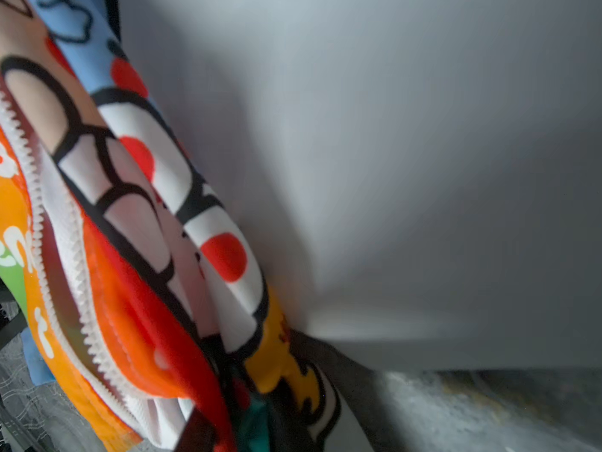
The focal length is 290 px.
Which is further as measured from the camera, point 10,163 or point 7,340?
point 7,340

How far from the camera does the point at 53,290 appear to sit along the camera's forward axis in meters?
0.114

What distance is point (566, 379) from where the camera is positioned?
8.8cm

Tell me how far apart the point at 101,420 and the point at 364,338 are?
159mm

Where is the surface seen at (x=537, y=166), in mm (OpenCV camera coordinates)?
(53, -13, 79)

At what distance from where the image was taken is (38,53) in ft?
0.194

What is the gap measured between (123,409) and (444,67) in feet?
0.611

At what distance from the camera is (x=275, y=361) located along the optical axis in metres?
0.080

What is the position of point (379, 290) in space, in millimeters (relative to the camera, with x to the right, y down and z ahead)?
(25, 20, 102)

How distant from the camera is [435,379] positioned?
3.99 inches

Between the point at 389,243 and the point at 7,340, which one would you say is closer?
the point at 389,243

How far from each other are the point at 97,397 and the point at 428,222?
0.562ft

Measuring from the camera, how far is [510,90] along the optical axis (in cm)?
7.7

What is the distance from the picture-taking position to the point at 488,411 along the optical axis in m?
0.097

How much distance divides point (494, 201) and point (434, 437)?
0.245 ft

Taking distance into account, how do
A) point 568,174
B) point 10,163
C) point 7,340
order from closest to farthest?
1. point 568,174
2. point 10,163
3. point 7,340

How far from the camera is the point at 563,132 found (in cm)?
7.6

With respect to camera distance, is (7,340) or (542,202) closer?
(542,202)

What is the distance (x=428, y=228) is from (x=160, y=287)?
79 mm

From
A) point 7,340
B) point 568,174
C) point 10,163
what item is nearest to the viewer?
point 568,174

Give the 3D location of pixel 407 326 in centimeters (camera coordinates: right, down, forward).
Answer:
(3.3, 3.1, 10.1)

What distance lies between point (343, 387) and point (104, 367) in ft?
0.336

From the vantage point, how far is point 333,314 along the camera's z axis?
0.111 m
